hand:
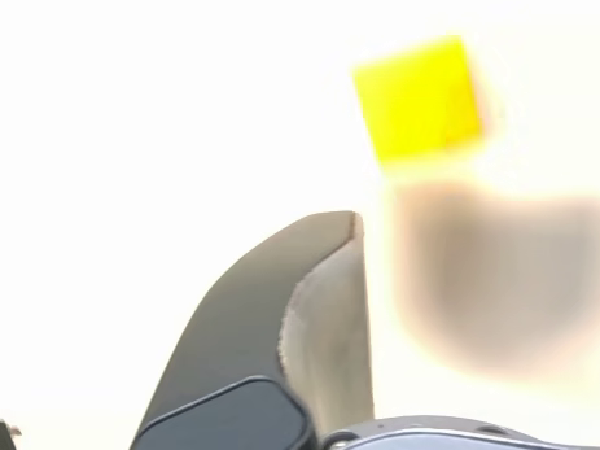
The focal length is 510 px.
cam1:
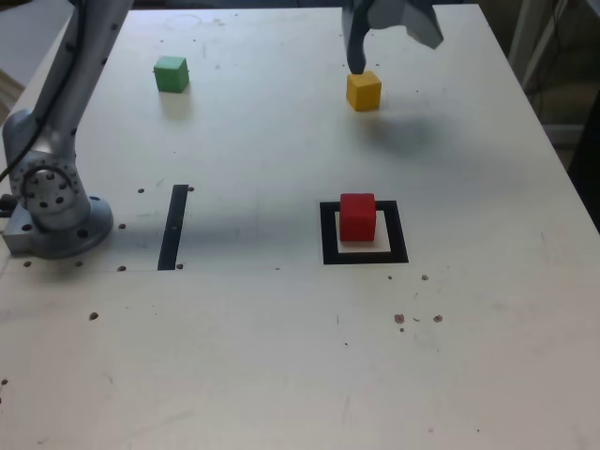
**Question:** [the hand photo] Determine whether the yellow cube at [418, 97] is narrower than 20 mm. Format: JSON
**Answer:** {"result": false}

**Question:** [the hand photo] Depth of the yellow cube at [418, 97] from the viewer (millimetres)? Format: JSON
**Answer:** {"result_mm": 213}

